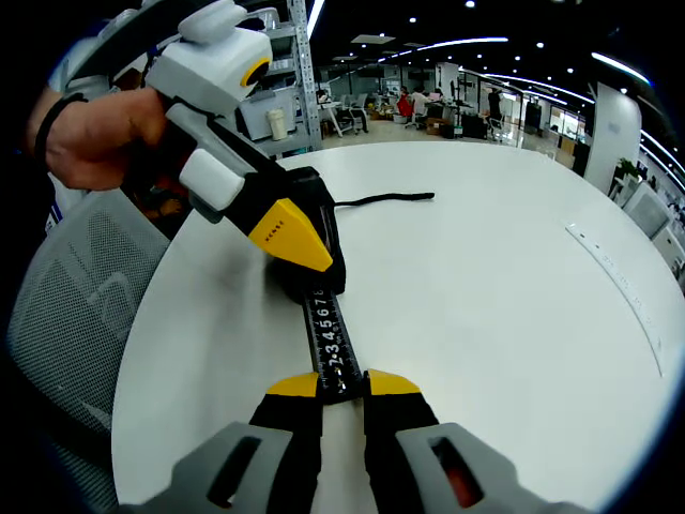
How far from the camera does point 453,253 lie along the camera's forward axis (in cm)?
19.7

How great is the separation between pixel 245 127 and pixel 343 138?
319.5 cm

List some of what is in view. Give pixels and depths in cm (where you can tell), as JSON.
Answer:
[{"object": "grey mesh office chair", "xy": [64, 312]}, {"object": "metal shelving rack", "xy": [307, 80], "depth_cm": 68.5}]

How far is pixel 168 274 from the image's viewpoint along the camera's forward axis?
214 mm

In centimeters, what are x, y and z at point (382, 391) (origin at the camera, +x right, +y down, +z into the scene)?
(1.5, 5.2, 8.3)

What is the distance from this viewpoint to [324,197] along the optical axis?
0.148 m

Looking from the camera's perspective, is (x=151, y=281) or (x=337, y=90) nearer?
(x=151, y=281)

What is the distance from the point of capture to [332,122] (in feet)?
12.166

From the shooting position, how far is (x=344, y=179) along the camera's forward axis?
34.6 cm

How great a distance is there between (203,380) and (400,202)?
279 millimetres

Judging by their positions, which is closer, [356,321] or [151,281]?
[356,321]

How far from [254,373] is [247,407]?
25mm

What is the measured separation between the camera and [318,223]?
5.81 inches

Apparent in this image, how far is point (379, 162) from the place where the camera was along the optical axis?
1.310ft

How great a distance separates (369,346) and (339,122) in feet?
15.760

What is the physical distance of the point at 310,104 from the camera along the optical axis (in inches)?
30.09

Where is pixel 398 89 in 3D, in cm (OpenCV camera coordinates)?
(136.1, -457.2, 448.5)

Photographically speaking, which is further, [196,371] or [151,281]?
[151,281]
